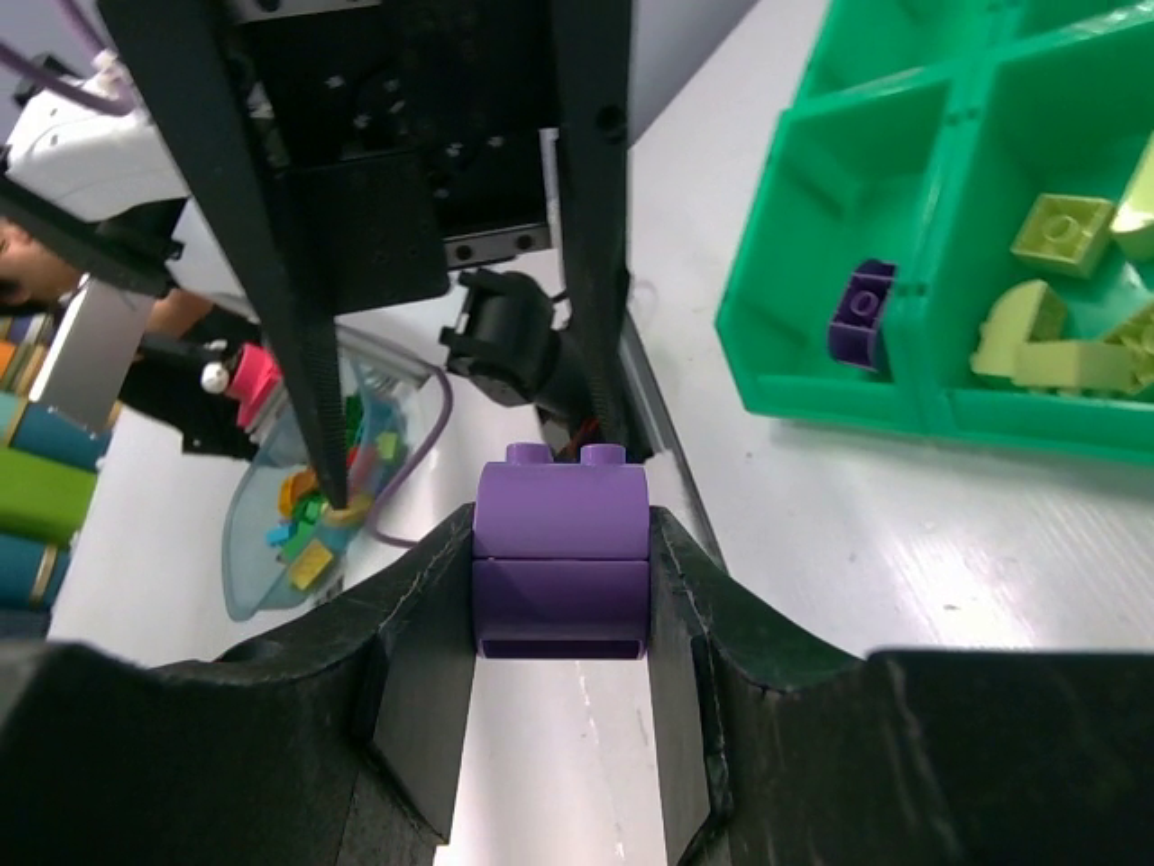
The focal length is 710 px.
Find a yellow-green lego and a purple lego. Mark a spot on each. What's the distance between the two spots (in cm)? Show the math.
Yellow-green lego: pixel (1064, 239), depth ≈ 33.1 cm
Purple lego: pixel (855, 329), depth ≈ 38.2 cm
Gap in the image plane ≈ 8.8 cm
Depth gap = 38.2 - 33.1 = 5.1 cm
Distance = √(gap in the image plane² + depth gap²) = √(8.8² + 5.1²) = 10.2 cm
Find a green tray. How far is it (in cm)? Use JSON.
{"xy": [951, 100], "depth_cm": 34.0}
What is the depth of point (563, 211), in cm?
19.4
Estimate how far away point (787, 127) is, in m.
0.422
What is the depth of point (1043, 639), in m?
0.308
